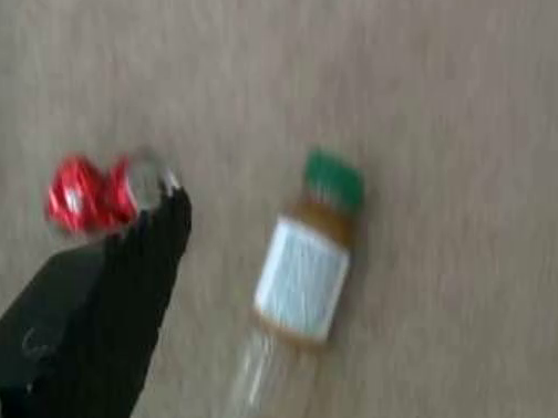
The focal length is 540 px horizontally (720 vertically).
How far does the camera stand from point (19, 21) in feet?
2.055

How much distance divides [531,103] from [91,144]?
1.285 feet

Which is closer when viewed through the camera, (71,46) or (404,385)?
(404,385)

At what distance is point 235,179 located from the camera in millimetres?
426

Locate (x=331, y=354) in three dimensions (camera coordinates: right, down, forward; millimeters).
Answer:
(36, 73, 357)

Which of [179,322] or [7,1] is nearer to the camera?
[179,322]

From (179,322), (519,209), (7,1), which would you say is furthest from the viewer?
(7,1)

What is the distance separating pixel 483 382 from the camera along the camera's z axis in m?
0.299

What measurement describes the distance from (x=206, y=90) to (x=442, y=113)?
204 millimetres

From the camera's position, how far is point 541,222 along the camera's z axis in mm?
292

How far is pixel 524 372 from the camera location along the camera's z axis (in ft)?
0.941

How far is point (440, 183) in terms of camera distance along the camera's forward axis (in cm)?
33.1

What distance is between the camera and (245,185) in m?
0.420

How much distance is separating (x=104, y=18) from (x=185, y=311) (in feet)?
0.801

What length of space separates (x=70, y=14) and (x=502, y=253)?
46.5 cm

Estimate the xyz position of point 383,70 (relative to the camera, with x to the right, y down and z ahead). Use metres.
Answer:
(0.073, -0.072, 0.366)

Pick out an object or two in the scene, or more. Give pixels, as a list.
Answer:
- clear green-capped bottle (295, 300)

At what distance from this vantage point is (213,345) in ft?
1.359
